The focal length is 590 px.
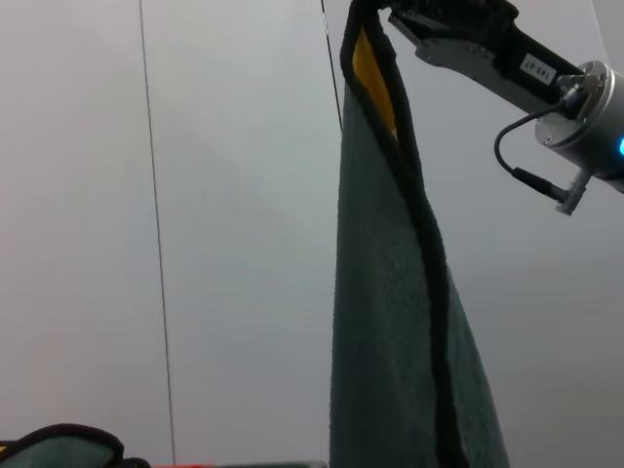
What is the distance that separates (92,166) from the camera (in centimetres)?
55.2

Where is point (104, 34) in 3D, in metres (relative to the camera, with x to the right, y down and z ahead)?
(-0.204, -0.206, 0.610)

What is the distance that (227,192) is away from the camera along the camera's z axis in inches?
27.52

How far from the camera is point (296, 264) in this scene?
2.528 ft

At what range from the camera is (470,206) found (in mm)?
862

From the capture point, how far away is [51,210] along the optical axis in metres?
0.506

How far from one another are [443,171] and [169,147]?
435 mm

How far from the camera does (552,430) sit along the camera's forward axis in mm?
752

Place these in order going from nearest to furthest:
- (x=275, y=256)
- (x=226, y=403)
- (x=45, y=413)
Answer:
(x=45, y=413) < (x=226, y=403) < (x=275, y=256)

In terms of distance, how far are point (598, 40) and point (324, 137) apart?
40.1cm

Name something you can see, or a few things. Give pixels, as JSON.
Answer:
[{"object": "towel", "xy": [389, 342]}]

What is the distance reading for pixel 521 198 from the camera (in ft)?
2.710

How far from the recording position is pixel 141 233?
0.577 meters

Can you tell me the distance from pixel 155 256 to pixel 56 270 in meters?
0.106

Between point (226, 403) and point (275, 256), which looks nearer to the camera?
point (226, 403)

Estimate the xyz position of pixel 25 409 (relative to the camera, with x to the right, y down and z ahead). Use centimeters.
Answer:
(-20.9, 12.9, 44.8)

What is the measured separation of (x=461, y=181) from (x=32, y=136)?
1.929 feet
